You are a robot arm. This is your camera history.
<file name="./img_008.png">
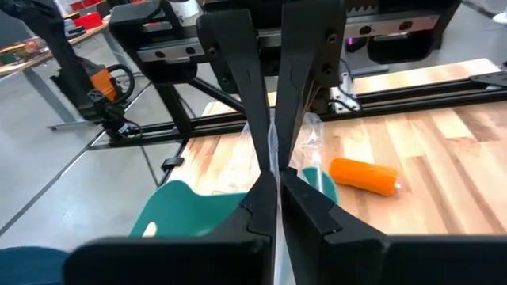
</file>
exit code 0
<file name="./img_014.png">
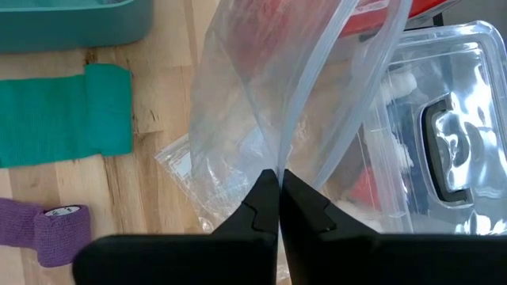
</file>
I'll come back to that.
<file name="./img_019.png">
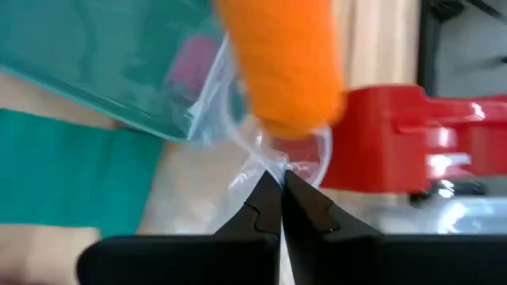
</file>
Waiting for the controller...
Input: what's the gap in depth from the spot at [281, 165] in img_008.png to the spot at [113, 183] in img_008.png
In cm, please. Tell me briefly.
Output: 192.0 cm behind.
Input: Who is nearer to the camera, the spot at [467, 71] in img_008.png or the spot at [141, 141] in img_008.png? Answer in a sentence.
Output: Pretty sure it's the spot at [467, 71] in img_008.png.
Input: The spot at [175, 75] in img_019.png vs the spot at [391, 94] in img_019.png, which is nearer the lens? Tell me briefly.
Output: The spot at [391, 94] in img_019.png, I think.
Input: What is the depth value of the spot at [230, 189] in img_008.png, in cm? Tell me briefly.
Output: About 51.5 cm.
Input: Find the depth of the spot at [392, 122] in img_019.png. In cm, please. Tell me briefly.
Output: Looks like 18.8 cm.
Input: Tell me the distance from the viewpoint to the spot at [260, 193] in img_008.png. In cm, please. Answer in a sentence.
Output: I'd estimate 8.0 cm.
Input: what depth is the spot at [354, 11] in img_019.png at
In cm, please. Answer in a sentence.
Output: It's roughly 40.0 cm from the lens.
